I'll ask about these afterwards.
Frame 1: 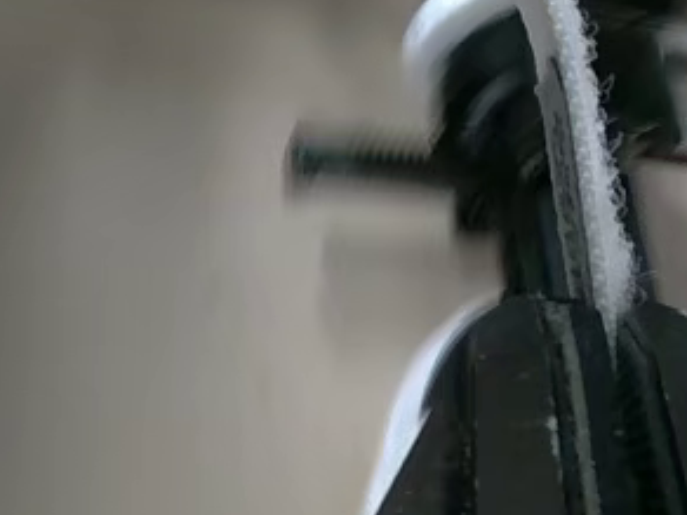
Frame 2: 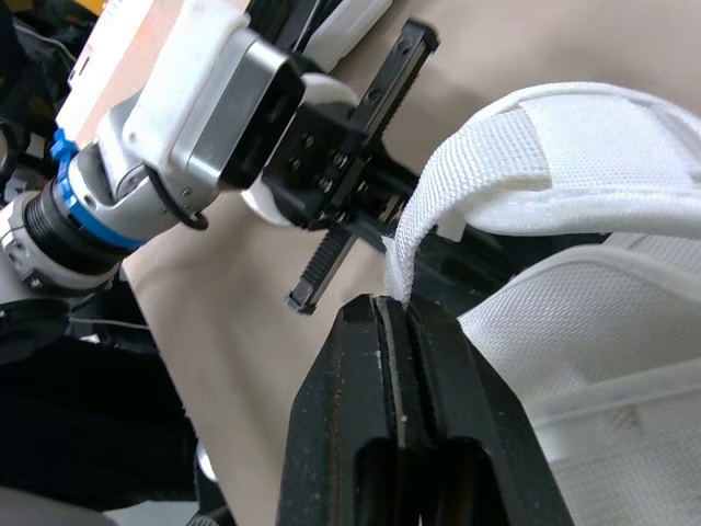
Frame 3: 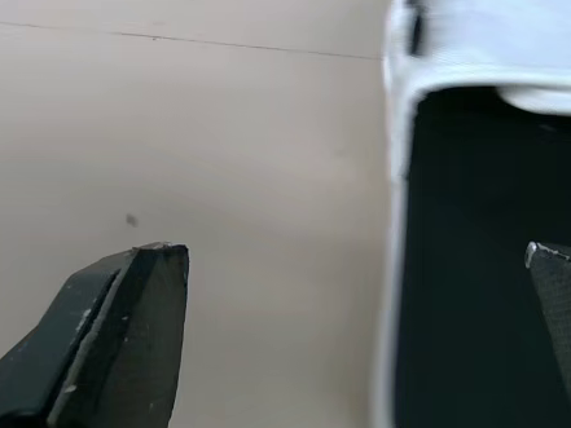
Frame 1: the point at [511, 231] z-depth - 8.3 in
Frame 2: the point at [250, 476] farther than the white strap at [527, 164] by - 5.6 in
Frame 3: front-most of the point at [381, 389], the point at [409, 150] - The point at [381, 389]
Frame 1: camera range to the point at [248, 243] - 9.2 in
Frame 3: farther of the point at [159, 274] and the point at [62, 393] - The point at [159, 274]
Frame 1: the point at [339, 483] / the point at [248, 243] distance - 2.6 in
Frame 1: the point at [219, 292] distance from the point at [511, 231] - 2.8 in
